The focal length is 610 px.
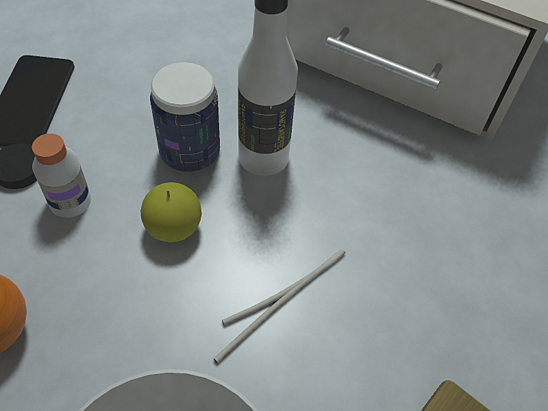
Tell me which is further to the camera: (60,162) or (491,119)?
(491,119)

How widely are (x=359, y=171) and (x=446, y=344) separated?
0.224 metres

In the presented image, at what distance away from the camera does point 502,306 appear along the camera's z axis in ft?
2.030

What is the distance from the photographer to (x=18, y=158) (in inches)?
26.86

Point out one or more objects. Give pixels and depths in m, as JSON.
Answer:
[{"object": "bottle", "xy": [60, 176], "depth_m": 0.603}, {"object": "jar", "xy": [185, 116], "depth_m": 0.623}, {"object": "phone", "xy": [32, 98], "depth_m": 0.744}]

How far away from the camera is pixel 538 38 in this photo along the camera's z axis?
0.620 meters

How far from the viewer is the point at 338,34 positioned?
73.3 cm

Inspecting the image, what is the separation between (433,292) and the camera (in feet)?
2.048

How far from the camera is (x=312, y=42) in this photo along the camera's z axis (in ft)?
2.502

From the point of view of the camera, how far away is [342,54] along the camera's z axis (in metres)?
0.752

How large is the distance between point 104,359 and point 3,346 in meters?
0.089

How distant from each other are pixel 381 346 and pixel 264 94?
27.1cm

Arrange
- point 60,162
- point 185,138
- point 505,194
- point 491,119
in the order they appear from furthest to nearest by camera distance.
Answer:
point 491,119 → point 505,194 → point 185,138 → point 60,162

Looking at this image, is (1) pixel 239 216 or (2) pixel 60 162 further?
(1) pixel 239 216

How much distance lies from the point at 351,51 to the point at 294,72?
0.130 meters

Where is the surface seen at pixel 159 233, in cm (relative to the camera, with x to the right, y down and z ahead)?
(-11.6, 2.9, 61.1)

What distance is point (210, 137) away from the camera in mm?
664

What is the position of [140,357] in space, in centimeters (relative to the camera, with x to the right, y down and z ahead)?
(-12.6, 14.3, 57.1)
